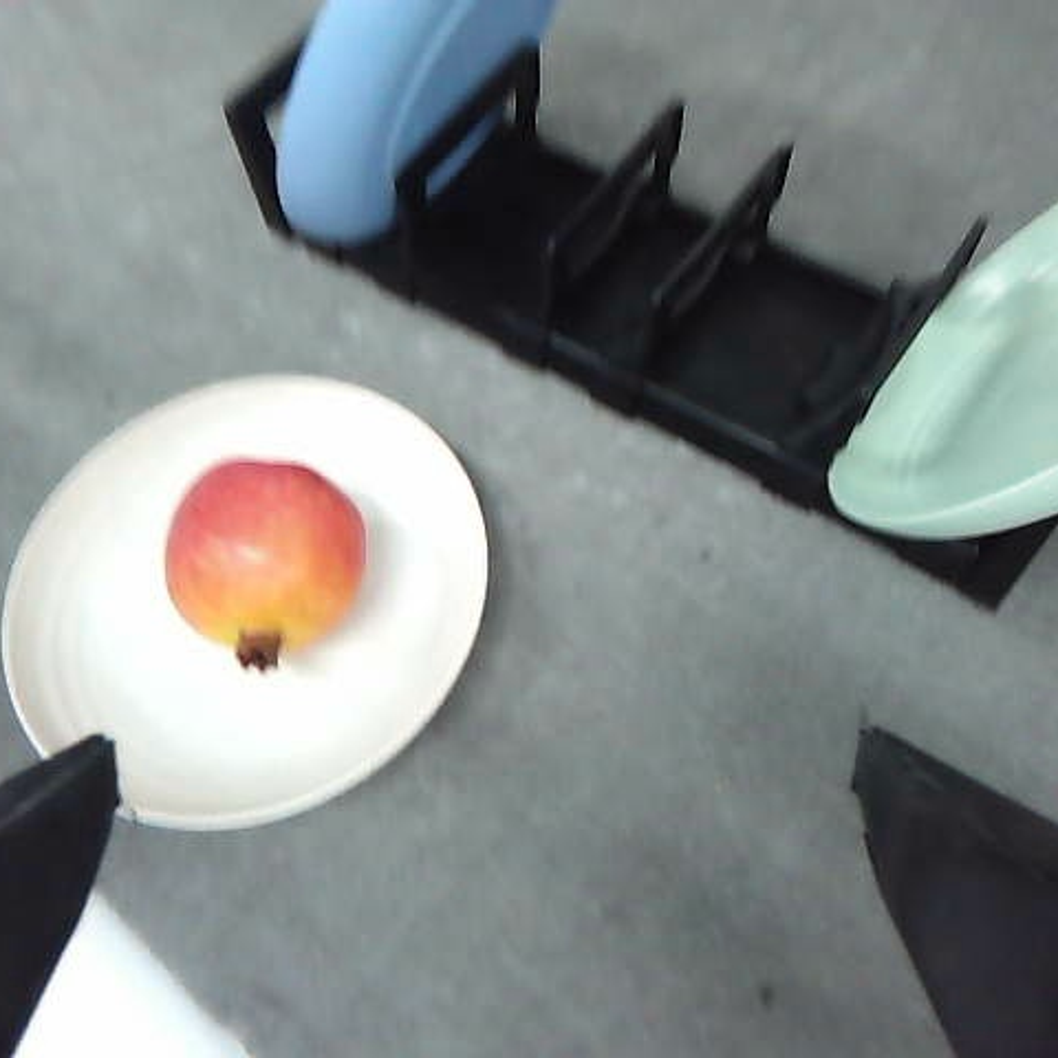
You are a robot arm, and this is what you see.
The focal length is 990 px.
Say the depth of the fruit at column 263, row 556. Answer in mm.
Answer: 372 mm
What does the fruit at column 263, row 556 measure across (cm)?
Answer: 7.8 cm
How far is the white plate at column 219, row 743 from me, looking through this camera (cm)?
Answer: 39.7 cm
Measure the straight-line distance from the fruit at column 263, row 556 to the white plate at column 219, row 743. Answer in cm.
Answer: 8.2 cm
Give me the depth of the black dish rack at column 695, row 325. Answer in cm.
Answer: 47.5 cm
